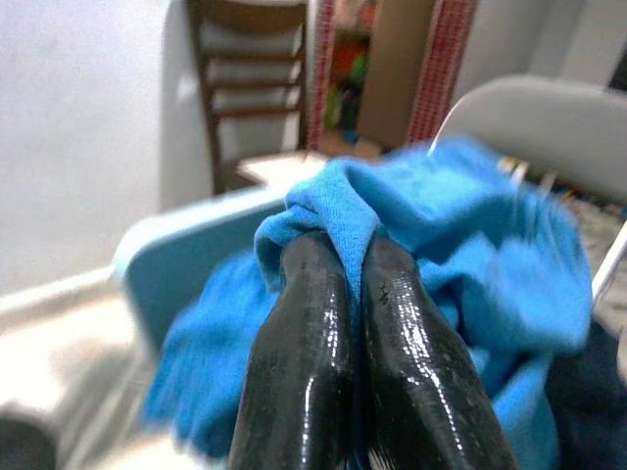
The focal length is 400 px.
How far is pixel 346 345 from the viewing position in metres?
0.062

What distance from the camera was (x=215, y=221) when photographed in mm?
382

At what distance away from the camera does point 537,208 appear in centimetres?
18.8

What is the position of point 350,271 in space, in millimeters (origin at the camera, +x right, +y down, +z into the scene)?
(7, 7, 76)

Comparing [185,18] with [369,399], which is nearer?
[369,399]

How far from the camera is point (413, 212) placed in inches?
4.25

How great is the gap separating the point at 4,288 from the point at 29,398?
0.284 meters

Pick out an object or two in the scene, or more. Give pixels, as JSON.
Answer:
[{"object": "blue garment", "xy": [461, 224]}]

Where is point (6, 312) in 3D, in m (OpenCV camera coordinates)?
(-0.784, 0.193, 1.001)

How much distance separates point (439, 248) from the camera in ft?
0.370

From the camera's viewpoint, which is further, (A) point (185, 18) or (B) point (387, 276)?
(A) point (185, 18)

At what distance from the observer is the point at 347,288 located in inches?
2.83

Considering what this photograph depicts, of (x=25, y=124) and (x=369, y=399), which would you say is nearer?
(x=369, y=399)

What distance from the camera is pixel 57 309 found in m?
1.084

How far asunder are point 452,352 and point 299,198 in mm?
53

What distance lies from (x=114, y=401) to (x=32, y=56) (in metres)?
0.792

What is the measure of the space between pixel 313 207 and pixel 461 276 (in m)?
0.043

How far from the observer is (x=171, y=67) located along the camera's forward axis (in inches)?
41.08
